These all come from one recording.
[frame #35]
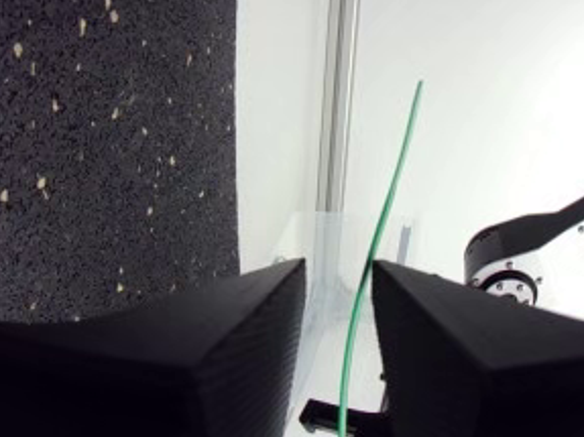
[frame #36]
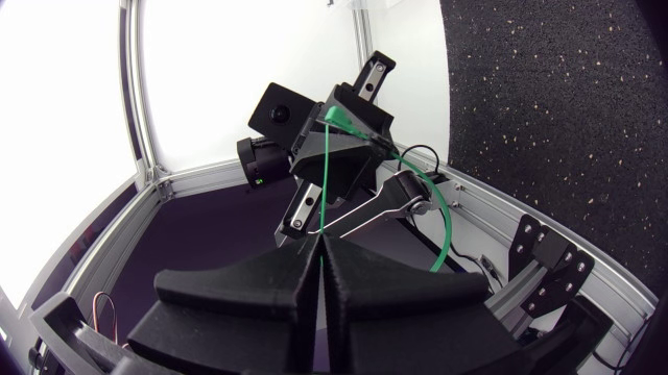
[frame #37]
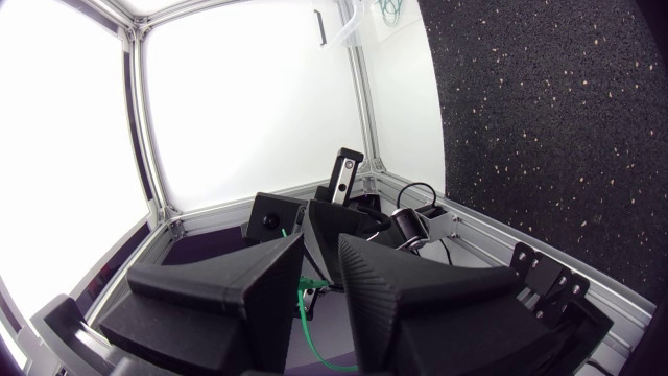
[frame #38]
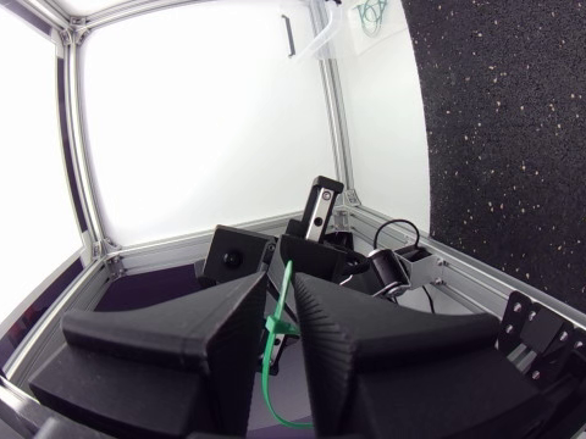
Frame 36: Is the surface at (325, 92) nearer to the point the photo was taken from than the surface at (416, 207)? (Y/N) N
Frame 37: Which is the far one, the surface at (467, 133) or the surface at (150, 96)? The surface at (150, 96)
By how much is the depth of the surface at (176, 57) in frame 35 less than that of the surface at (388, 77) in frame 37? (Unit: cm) 36.1cm
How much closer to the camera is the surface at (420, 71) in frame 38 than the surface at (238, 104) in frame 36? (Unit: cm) 27.0cm
